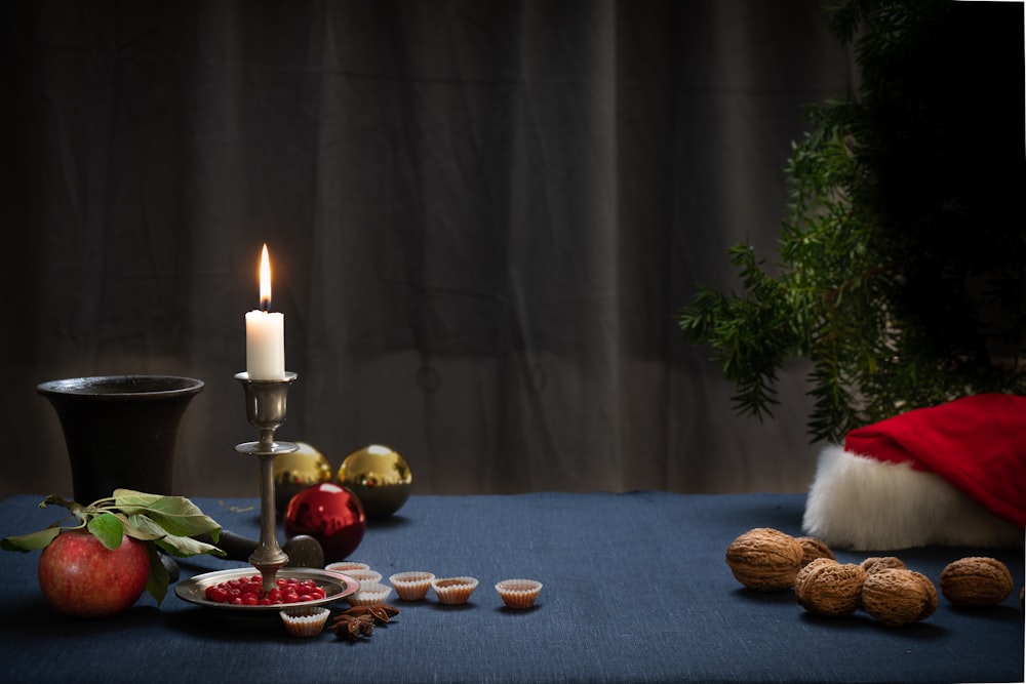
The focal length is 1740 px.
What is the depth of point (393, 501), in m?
1.52
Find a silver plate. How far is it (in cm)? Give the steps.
Position in the image: (209, 579)
Edges: (174, 592), (359, 586)
Span in pixels = √((359 − 174)² + (592 − 586)²) = 185 px
Physical span ≈ 13.2 cm
Distance from the camera = focal length × physical span / span in pixels = 1740 × 13.2 / 185 = 124.2 cm
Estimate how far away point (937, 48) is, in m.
1.51
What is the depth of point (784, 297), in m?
1.57
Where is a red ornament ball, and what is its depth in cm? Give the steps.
Position in the image: (327, 519)
Edges: (292, 497), (362, 539)
Span in pixels = √((362 − 292)² + (539 − 497)²) = 82 px
Physical span ≈ 6.4 cm
Distance from the camera = focal length × physical span / span in pixels = 1740 × 6.4 / 82 = 135.8 cm
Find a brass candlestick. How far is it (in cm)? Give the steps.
Position in the image: (266, 452)
Edges: (266, 380), (268, 590)
Span in pixels = √((268 − 266)² + (590 − 380)²) = 210 px
Physical span ≈ 14.2 cm
Distance from the camera = focal length × physical span / span in pixels = 1740 × 14.2 / 210 = 117.7 cm
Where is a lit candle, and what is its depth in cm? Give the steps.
Position in the image: (265, 332)
Edges: (264, 245), (266, 379)
Span in pixels = √((266 − 264)² + (379 − 245)²) = 134 px
Physical span ≈ 9.0 cm
Distance from the camera = focal length × physical span / span in pixels = 1740 × 9.0 / 134 = 116.9 cm
